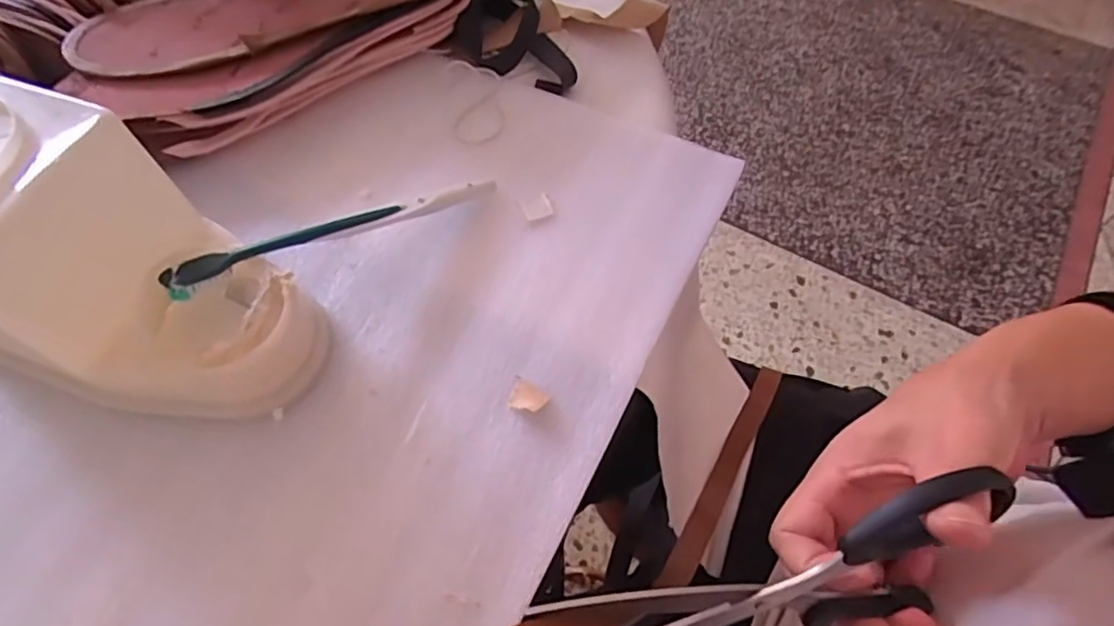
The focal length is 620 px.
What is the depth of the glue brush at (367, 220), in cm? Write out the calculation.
Edge pixels: (166, 294), (486, 180)
Real size parallel to the image plane ≈ 18.9 cm
Apparent size = √((486 - 166)² + (294 - 180)²) = 340 px
Depth = focal length · real size / apparent size = 620 · 18.9 / 340 = 34.5 cm
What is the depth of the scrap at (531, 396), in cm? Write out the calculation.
Edge pixels: (512, 388), (549, 401)
Real size parallel to the image plane ≈ 2.0 cm
Apparent size = √((549 - 512)² + (401 - 388)²) = 39 px
Depth = focal length · real size / apparent size = 620 · 2.0 / 39 = 31.8 cm
